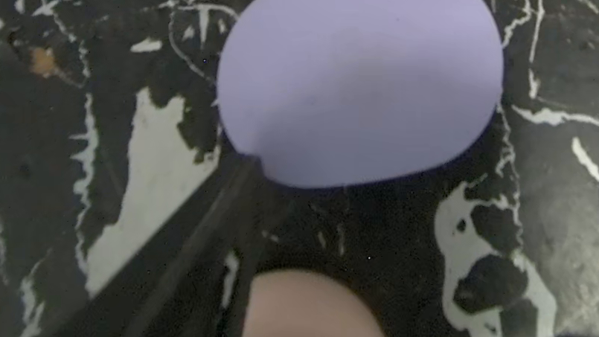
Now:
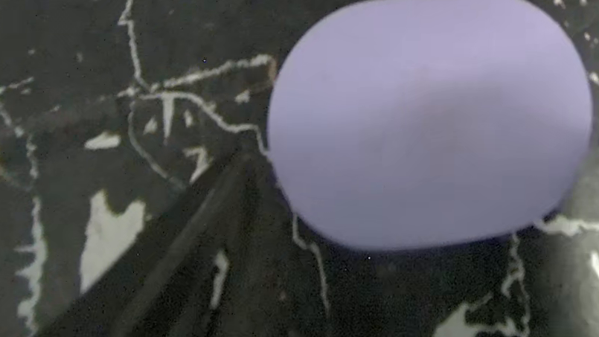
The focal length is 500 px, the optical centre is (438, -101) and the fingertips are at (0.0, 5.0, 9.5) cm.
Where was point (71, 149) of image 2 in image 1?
[118, 52]
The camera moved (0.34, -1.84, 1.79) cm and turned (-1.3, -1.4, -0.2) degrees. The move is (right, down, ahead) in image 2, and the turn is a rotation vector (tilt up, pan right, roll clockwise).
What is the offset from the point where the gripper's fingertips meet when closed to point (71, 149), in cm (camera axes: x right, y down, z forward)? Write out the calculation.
In image 1: (118, 52)
Lens distortion: small
Corrected for the turn = (118, 52) rotated by (1.3, 1.4, 0.2) degrees = (136, 36)
Disparity in y = 36 − 149 = -113 px
Pixels from centre = 36 − (-101) = 137 px
Depth = (focal length × move down − pixels from centre × move ahead) ÷ disparity = (500 × (-1.84) − 137 × 1.79) ÷ (-113) = (-920 − 245.23) ÷ (-113) = -1165.23 ÷ (-113) = 10.3 cm
Right of the camera ≈ -7.6 cm
Down from the camera ≈ 4.8 cm
From the fingertips = (right, down, depth) − fingertips = (-7.6, 4.8, 10.3) − (0.0, 5.0, 9.5) = (-7.6, -0.2, 0.8) cm
Between the fingers? no
